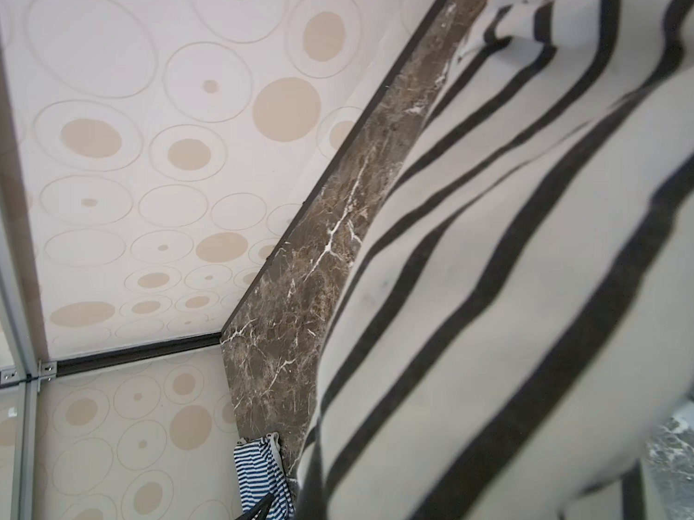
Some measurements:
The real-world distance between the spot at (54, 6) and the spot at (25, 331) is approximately 55 cm.
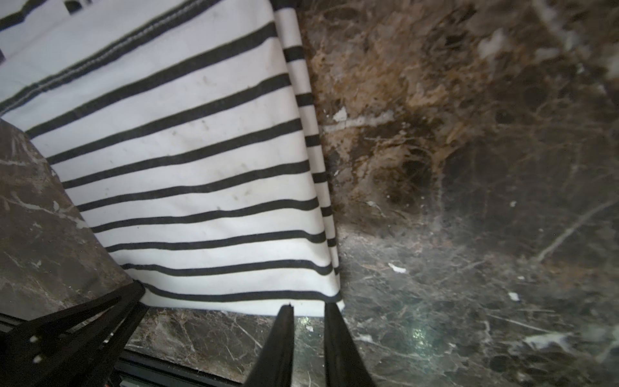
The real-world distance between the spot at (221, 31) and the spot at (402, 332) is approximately 19 cm.
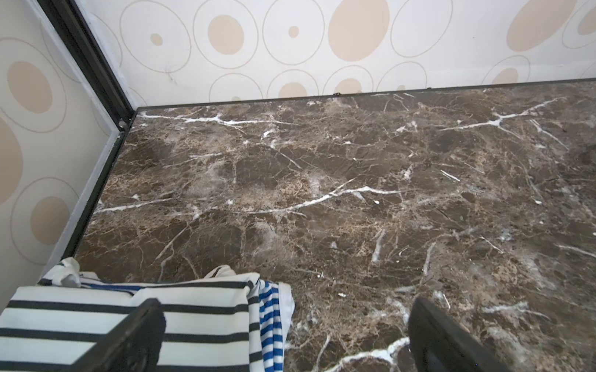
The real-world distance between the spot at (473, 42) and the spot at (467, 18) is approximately 5 cm.
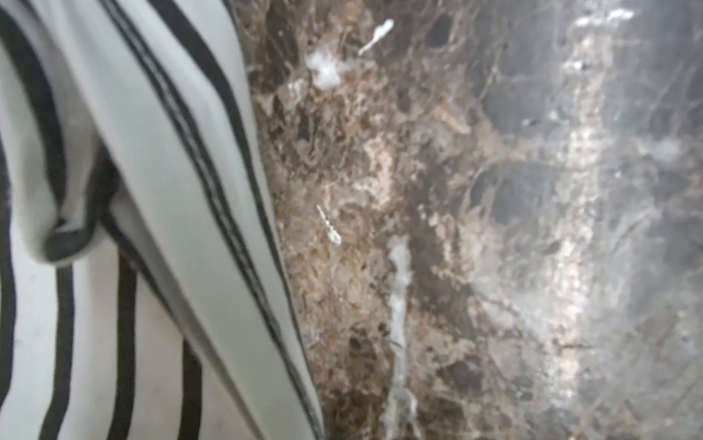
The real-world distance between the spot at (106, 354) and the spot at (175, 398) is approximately 2 cm.
